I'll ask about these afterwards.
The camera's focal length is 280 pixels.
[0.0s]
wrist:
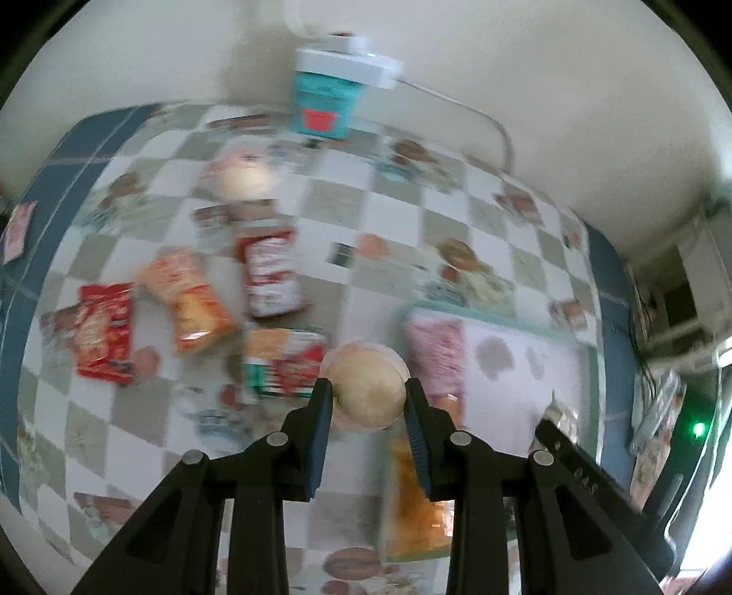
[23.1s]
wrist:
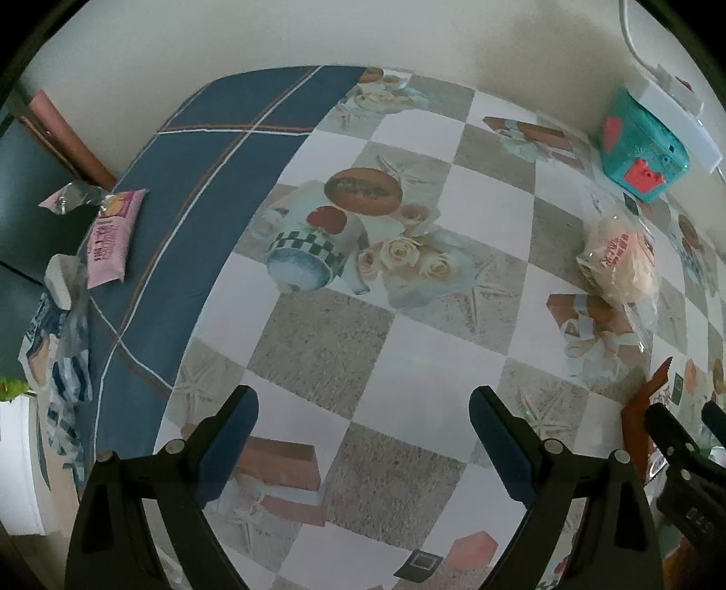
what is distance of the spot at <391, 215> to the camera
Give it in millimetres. About 168 mm
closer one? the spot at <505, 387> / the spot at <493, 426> The spot at <493, 426>
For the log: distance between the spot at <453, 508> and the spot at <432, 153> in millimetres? About 234 mm
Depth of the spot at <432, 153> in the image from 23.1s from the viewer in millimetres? About 181 mm
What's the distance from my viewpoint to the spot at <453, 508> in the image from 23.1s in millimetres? About 117 mm
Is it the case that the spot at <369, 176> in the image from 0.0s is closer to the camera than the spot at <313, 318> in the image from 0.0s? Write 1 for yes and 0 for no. 0
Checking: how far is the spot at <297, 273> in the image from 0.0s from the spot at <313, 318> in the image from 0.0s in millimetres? About 45 mm
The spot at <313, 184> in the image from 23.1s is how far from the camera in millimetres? About 181 mm
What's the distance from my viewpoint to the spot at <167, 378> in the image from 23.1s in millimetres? About 152 mm
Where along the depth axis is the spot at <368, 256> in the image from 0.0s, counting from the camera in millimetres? About 275 mm
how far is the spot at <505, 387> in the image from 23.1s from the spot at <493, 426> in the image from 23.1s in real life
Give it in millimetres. About 56 mm
